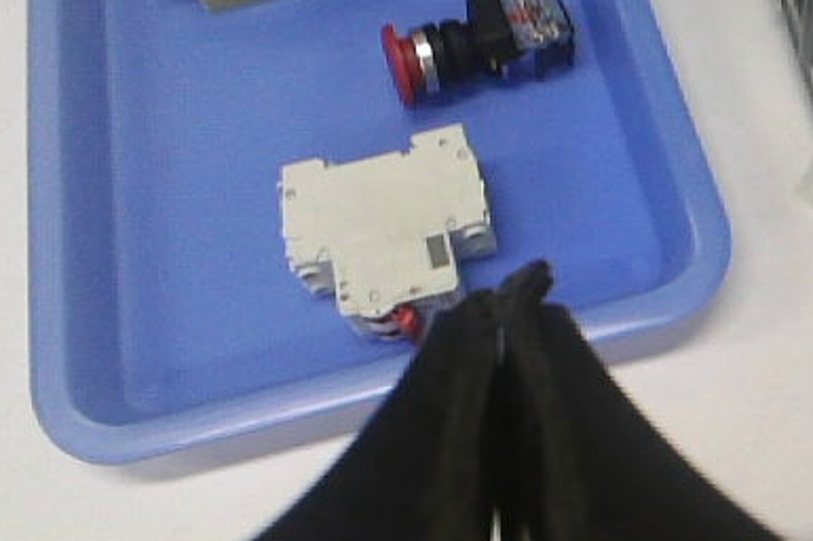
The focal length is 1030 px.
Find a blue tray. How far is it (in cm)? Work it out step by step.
Location: (180, 337)
Opposite edges: (31, 150), (649, 9)
Apparent size = sqrt((649 - 31)^2 + (150 - 9)^2) = 634 px
Real size ≈ 25.8 cm
Depth = focal length * real size / apparent size = 1030 * 25.8 / 634 = 41.9 cm
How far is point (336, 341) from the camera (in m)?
0.399
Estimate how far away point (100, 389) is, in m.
0.386
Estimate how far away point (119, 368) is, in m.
0.399
